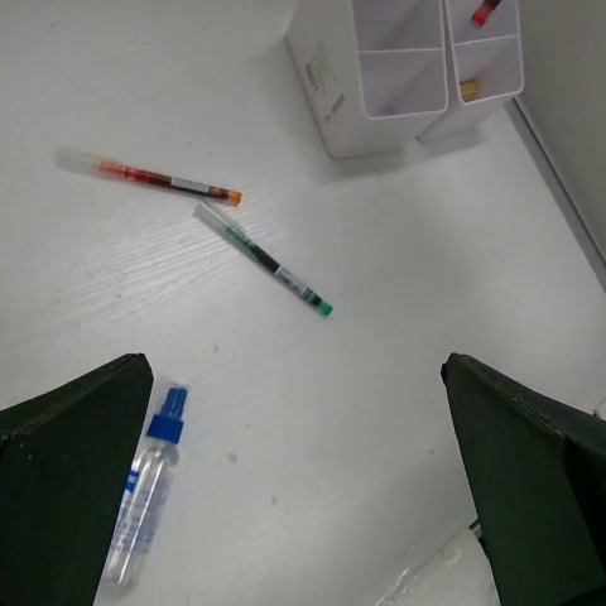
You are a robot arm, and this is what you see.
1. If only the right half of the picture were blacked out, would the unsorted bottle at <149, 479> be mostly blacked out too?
no
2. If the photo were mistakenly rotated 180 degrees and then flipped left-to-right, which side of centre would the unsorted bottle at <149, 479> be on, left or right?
left
